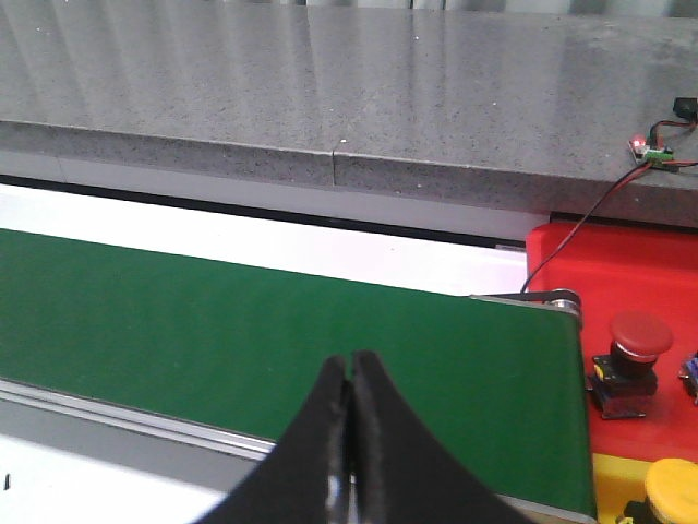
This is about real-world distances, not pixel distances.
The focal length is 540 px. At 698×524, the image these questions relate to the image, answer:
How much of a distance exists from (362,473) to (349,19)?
1005mm

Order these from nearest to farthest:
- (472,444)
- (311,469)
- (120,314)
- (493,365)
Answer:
(311,469) → (472,444) → (493,365) → (120,314)

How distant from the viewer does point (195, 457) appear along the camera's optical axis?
0.381 metres

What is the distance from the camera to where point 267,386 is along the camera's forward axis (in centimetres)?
33.8

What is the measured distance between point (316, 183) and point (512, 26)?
1.824 ft

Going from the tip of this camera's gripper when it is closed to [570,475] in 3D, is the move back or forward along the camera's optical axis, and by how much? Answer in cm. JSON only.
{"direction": "forward", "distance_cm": 16.8}

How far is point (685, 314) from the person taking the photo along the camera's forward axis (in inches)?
18.61

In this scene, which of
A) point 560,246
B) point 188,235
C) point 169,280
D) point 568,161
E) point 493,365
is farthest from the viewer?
point 188,235

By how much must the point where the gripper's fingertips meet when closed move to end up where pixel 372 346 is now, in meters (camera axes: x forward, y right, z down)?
(0.248, 0.015, 0.034)

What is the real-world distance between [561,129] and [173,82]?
495 mm

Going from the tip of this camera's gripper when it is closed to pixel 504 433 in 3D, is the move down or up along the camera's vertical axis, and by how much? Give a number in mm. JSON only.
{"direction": "down", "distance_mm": 72}

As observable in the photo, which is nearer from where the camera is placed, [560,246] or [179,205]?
[560,246]

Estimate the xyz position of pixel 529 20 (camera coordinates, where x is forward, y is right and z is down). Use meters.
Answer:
(0.945, 0.320, -0.400)

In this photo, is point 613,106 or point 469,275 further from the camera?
point 613,106

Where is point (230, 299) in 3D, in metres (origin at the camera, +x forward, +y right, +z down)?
(0.407, -0.087, 0.038)

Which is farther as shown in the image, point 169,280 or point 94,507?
point 169,280

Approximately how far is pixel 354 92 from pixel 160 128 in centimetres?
23.8

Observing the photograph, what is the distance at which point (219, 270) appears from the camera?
43.7 cm

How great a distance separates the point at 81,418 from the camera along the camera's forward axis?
34.7 centimetres

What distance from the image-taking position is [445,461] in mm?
73

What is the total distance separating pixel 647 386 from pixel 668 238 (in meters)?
0.198

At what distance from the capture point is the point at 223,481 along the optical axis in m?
0.365

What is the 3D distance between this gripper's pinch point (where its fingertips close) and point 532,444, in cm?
22.3

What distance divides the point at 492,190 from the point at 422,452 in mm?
468

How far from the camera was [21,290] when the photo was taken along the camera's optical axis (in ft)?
1.402

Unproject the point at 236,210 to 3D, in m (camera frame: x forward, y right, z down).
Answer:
(0.639, -0.130, -0.047)

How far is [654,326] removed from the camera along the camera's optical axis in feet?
1.172
